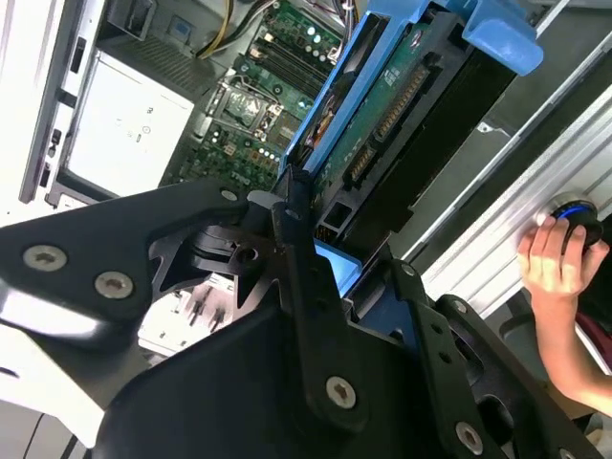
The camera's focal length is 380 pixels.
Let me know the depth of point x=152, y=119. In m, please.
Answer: 0.31 m
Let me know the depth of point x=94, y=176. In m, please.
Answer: 0.34 m
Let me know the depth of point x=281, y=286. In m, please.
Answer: 0.09 m
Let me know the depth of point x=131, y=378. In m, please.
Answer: 0.06 m
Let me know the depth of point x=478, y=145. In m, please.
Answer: 0.36 m
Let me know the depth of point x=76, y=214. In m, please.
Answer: 0.08 m
